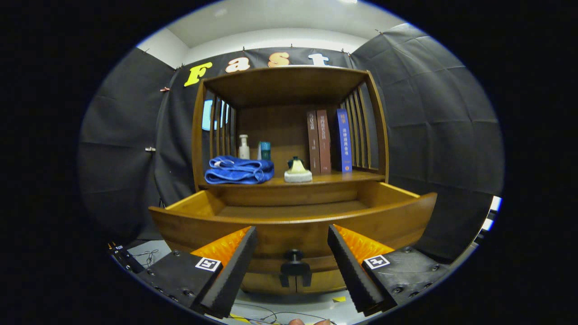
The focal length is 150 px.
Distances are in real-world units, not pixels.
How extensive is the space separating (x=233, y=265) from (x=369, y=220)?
177mm

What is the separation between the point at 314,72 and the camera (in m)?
0.36

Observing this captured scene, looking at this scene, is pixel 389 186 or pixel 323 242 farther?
pixel 389 186

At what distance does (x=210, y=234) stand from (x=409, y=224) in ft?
1.04

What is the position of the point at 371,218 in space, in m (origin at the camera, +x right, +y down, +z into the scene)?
(0.109, 0.079, 0.172)

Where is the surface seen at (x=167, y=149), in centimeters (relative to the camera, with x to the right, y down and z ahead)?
(-105.2, -18.2, 89.9)

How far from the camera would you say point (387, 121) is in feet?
2.72

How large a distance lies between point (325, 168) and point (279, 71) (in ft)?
1.35

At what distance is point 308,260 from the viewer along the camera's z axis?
171 millimetres

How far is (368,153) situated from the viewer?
446mm

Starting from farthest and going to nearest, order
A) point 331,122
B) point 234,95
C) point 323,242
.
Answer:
point 331,122 → point 234,95 → point 323,242

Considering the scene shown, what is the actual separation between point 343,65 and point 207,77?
1265mm

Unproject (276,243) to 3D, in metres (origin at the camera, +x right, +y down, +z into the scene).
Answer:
(-0.022, 0.112, 0.170)

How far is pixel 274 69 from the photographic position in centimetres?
33.7

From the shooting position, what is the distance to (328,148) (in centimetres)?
52.8

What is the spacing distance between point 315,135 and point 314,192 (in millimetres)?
236

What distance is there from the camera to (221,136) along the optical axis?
54.6 cm

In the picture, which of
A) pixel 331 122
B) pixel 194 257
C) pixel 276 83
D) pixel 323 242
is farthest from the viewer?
pixel 331 122

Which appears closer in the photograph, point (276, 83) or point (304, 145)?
point (276, 83)

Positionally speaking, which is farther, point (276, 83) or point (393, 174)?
point (393, 174)

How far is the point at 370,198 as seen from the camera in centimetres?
38.0

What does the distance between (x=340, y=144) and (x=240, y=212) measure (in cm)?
43.3

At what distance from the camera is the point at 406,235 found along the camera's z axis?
176 mm
